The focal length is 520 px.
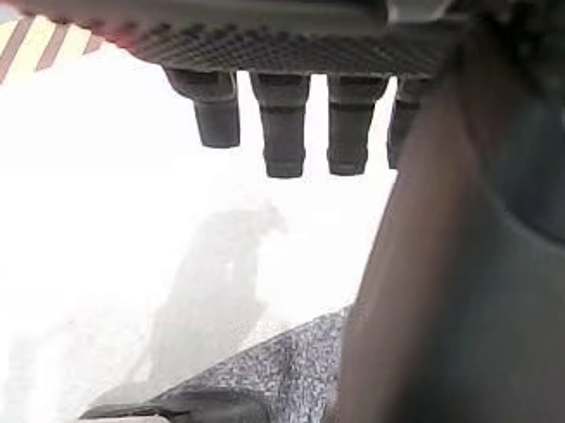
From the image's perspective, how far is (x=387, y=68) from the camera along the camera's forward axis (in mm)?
81

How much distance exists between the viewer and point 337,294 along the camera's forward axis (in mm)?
621

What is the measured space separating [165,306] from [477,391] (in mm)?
542

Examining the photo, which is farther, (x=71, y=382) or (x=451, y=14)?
(x=71, y=382)

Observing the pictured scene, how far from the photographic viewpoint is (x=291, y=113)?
16.7 cm

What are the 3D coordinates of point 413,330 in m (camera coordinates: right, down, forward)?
(0.017, 0.015, 0.066)

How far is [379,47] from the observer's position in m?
0.07

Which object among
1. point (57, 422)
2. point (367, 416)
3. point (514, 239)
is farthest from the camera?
point (57, 422)

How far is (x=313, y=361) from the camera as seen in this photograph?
1.949 feet

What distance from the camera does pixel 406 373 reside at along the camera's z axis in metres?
0.07

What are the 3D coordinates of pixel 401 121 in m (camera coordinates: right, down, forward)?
(0.034, -0.026, 0.147)

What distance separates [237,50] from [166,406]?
501mm

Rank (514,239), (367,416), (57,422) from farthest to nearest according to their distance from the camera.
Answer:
(57,422) > (367,416) > (514,239)

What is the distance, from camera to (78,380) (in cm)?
54.9

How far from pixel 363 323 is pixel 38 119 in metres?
0.61

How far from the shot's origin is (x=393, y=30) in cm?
6.8

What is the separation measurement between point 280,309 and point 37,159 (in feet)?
1.05

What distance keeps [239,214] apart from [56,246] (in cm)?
19.9

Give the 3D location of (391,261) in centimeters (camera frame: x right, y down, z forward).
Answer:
(1.5, 0.7, 7.0)

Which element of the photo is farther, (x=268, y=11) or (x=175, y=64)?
(x=175, y=64)

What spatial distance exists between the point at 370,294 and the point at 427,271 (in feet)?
0.05

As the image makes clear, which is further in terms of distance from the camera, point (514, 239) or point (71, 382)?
point (71, 382)

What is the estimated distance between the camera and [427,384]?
6.7cm
